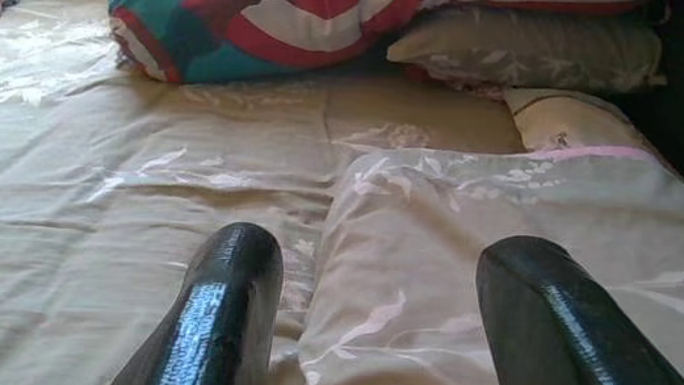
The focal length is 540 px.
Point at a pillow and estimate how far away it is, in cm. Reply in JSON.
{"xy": [469, 45], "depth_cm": 74.8}
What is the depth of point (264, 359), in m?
0.085
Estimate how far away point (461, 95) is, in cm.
82.4
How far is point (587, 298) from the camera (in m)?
0.074
